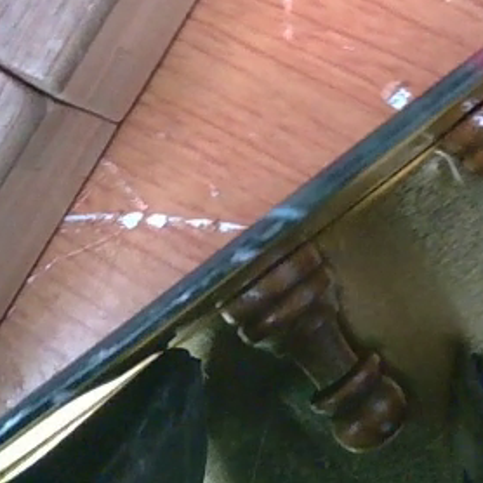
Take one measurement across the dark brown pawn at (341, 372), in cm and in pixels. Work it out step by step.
Physical span ≈ 3.0 cm
Endpoints: (264, 276), (392, 436)
Apparent span = sqrt((392 - 264)^2 + (436 - 276)^2) = 205 px
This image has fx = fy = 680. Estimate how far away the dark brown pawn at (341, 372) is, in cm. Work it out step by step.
Depth = focal length * physical span / apparent span = 680 * 3.0 / 205 = 10.0 cm
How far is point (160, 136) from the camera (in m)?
0.11
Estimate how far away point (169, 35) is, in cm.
10.9
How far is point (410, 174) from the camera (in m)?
0.10
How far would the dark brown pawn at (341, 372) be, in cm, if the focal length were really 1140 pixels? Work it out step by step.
Depth = focal length * physical span / apparent span = 1140 * 3.0 / 205 = 16.7 cm
